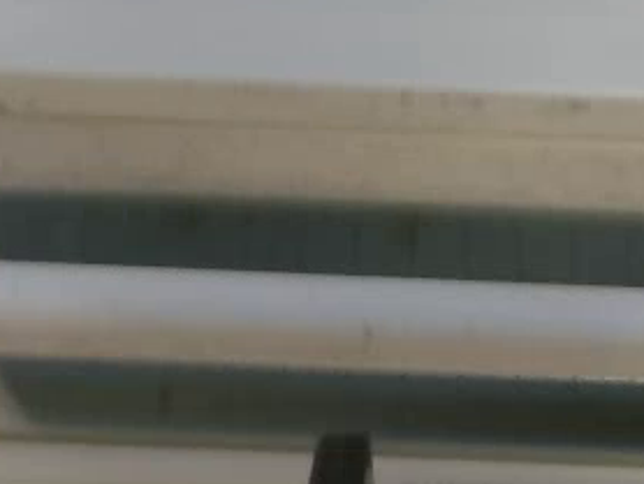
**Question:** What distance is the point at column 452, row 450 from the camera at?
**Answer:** around 52.5 cm

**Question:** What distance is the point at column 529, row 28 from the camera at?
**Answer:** around 31.8 cm

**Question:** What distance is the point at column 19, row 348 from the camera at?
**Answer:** around 31.8 cm

